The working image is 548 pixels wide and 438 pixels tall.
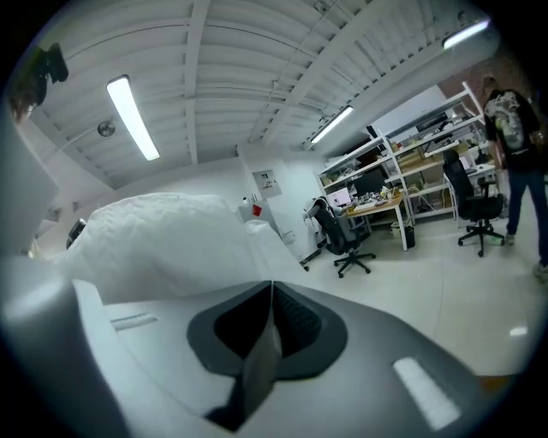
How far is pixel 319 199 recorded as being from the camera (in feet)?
5.154

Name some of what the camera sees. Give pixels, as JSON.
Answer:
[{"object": "pillow", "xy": [163, 240]}]

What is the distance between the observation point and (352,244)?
1477 millimetres
